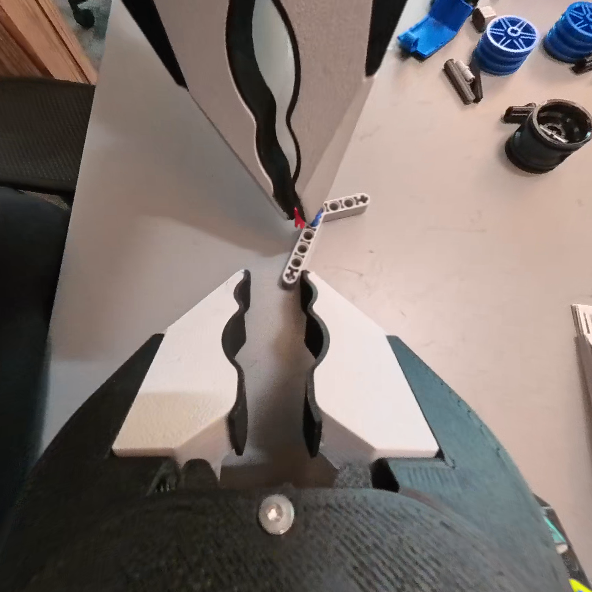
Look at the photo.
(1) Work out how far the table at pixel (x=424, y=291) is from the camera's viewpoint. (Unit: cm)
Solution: 16.0 centimetres.
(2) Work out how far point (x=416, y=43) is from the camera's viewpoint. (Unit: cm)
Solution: 19.8 centimetres.
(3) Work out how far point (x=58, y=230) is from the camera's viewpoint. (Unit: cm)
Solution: 15.7 centimetres.
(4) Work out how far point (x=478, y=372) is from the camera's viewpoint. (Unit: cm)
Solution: 14.9 centimetres.
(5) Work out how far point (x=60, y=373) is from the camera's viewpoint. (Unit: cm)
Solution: 13.7 centimetres.
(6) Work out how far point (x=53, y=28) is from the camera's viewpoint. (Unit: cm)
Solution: 57.9 centimetres.
